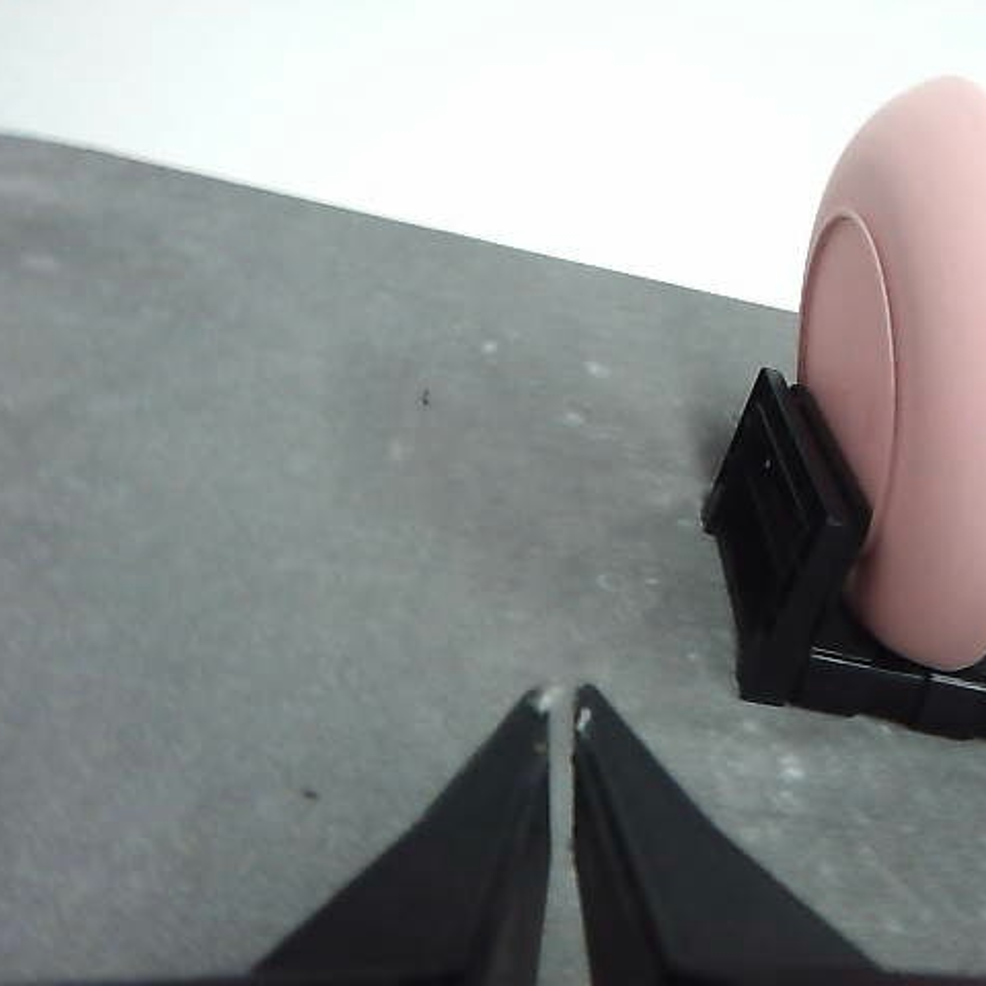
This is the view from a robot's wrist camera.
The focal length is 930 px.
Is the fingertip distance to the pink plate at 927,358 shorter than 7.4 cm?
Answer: No.
